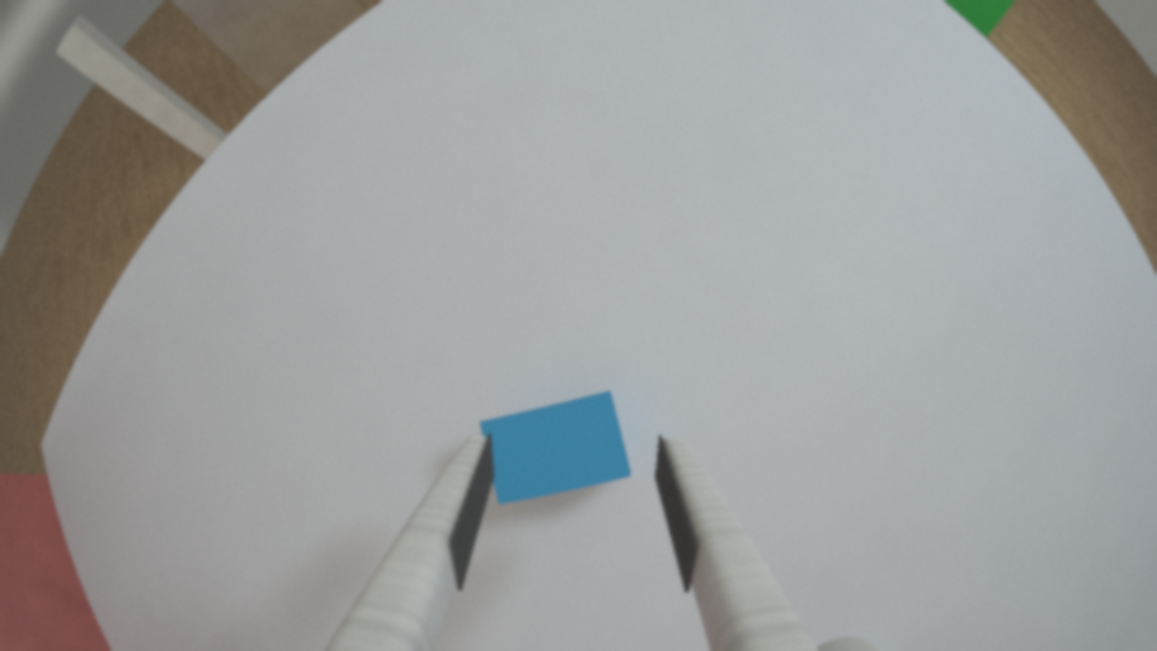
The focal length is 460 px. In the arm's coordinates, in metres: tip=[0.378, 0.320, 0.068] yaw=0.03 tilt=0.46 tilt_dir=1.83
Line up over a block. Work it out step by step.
Block: at (557, 449)
Where the gripper would land: (585, 448)
Gap right in the image: about -0.009 m
Gap up in the image: about -0.001 m
Image right, in the arm's axes = (cos(yaw), sin(yaw)) = (cos(0.03), sin(0.03)) = (1.000, 0.030)
Image up, in the arm's axes = (-sin(yaw), cos(yaw)) = (-0.030, 1.000)
Move = gap right * image right + gap up * image up = -0.009 * (1.000, 0.030) + (-0.001) * (-0.030, 1.000) = (-0.009, -0.001) m
Target = tip + move = (0.378, 0.320) + (-0.009, -0.001) = (0.369, 0.319) m
Length of the move = sqrt((-0.009)^2 + (-0.001)^2) = 0.009 m
Lined up before the move (within 0.02 m)? 0.009 < 0.02, so yes
